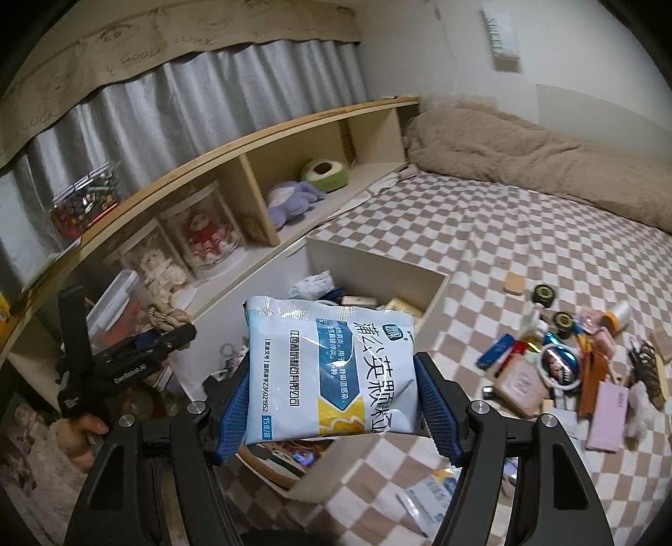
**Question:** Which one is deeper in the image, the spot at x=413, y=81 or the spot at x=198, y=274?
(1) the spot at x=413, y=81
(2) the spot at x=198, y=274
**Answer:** (1)

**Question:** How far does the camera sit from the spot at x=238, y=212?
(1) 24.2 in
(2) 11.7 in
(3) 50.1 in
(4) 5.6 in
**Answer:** (1)

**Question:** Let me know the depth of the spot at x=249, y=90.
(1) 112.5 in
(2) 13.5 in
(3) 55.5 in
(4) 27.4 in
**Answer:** (4)

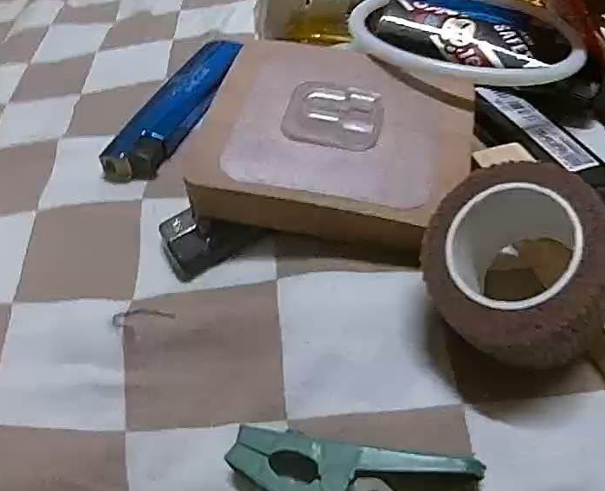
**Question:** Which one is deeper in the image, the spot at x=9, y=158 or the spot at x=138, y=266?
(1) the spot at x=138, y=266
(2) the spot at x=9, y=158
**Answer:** (2)

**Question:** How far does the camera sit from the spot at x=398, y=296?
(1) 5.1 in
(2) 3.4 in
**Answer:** (1)

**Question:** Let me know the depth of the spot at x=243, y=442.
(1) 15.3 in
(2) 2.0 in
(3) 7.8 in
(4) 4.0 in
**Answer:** (4)

